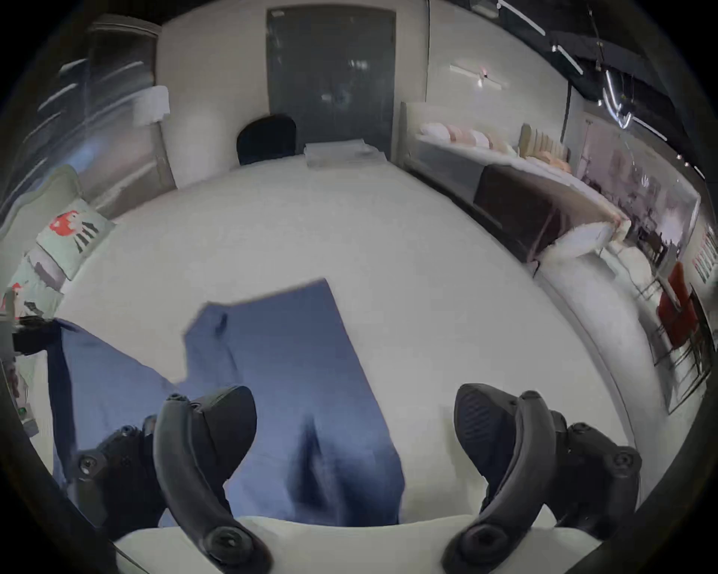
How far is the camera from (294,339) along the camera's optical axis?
0.684ft

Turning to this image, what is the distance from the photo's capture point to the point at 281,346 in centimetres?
20.1

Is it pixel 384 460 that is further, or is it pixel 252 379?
pixel 252 379

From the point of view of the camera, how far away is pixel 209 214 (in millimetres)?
450

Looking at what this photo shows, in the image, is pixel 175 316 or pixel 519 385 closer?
pixel 519 385

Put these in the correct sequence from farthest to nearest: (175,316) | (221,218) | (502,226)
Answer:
1. (502,226)
2. (221,218)
3. (175,316)

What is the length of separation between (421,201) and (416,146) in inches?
83.48

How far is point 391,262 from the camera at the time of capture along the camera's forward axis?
0.30 meters

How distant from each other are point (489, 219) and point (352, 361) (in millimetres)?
1505

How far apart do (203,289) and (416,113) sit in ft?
8.98

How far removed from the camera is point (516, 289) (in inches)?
10.53

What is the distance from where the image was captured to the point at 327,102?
69.34 inches

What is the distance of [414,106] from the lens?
182.5cm

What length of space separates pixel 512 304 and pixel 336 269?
0.25 meters

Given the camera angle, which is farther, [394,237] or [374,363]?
[394,237]

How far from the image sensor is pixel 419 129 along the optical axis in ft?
6.46

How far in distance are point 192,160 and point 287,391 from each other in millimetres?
2756

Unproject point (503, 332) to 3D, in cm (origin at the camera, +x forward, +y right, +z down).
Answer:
(21.5, 17.5, 5.4)

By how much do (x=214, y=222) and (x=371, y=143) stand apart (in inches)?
99.01

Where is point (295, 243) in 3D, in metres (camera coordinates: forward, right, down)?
(0.334, -0.103, -0.074)

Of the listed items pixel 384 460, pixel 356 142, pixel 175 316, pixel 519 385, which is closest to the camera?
pixel 384 460

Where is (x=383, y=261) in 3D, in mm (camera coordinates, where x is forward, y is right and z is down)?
(303, 35, -39)

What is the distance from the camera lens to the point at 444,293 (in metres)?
0.26
